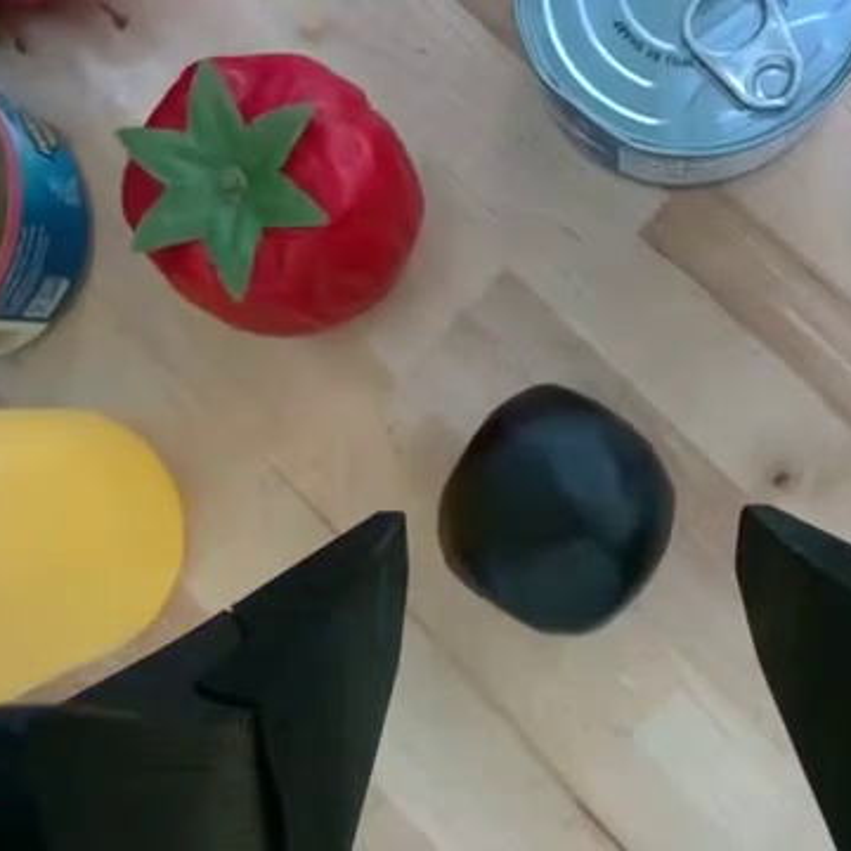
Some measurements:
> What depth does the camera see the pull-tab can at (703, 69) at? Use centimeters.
The depth is 17.4 centimeters.
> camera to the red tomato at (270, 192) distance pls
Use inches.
Approximately 6.2 inches.
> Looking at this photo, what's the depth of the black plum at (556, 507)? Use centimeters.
16.1 centimeters.
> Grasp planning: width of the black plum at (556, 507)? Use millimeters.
Something like 49 millimeters.
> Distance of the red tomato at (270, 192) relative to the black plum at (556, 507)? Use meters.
Straight line: 0.088 meters.
